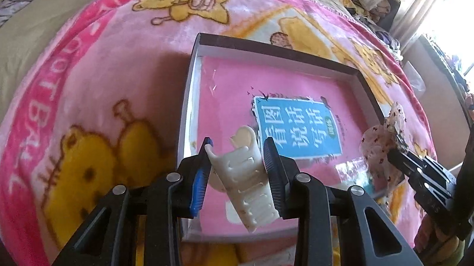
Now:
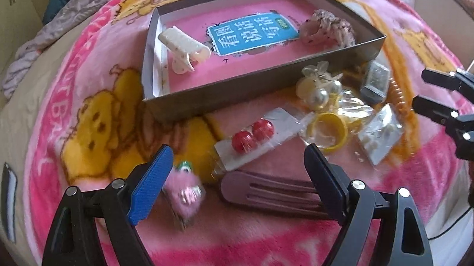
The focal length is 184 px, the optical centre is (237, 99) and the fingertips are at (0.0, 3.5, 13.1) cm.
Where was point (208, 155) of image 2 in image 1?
out of view
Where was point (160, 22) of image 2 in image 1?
[197, 53]
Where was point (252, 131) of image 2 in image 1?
out of view
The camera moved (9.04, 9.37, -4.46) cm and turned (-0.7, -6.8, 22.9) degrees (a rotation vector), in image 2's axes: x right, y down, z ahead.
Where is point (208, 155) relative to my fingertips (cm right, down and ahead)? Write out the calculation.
Same point in image 1: out of view, so can't triangulate
Depth by eye ≈ 15.1 cm
Right of the camera ≈ -2.5 cm
Down from the camera ≈ 4.8 cm
Offset = (right, down, depth) − fingertips = (-2.5, 4.8, 15.1) − (0.0, 3.5, 13.1) = (-2.5, 1.3, 2.0) cm
Between the fingers? no
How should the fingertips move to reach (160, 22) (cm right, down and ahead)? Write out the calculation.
Same point in image 1: (197, 53)
Lens distortion: too large to triangulate
Depth by eye ≈ 28.2 cm
Right of the camera ≈ -13.5 cm
Down from the camera ≈ -13.6 cm
Offset = (right, down, depth) − fingertips = (-13.5, -13.6, 28.2) − (0.0, 3.5, 13.1) = (-13.5, -17.1, 15.1) cm
Between the fingers? no
